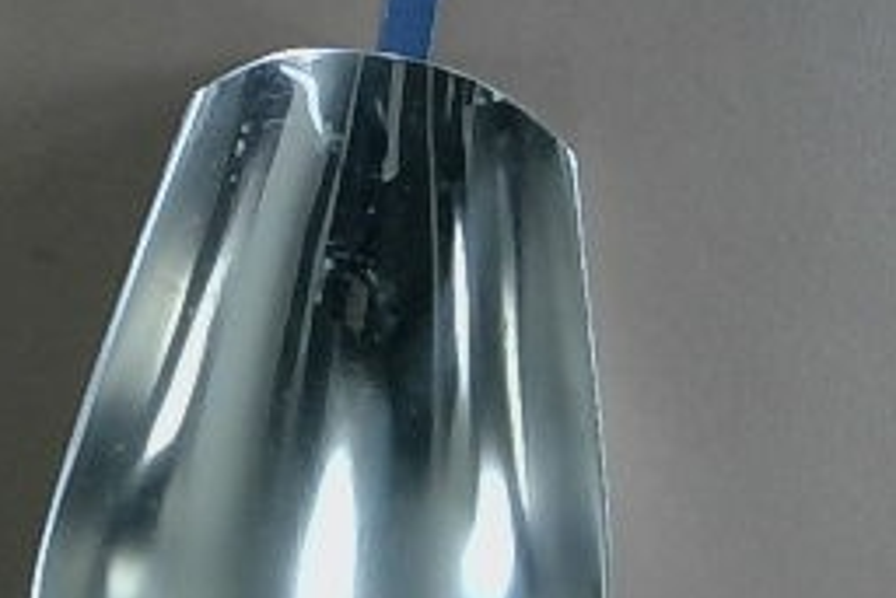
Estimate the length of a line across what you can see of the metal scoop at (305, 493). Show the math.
Actual span ≈ 9.8 cm
Endpoints: (57, 493), (603, 493)
Apparent span = 603 − 57 = 546 px
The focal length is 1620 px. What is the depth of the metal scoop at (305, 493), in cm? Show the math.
Depth = focal length × actual span / apparent span = 1620 × 9.8 / 546 = 29.1 cm
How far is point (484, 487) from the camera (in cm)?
28.7
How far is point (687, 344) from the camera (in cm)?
30.8
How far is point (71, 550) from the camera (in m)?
0.282
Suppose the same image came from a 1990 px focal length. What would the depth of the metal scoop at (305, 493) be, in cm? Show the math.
Depth = focal length × actual span / apparent span = 1990 × 9.8 / 546 = 35.7 cm
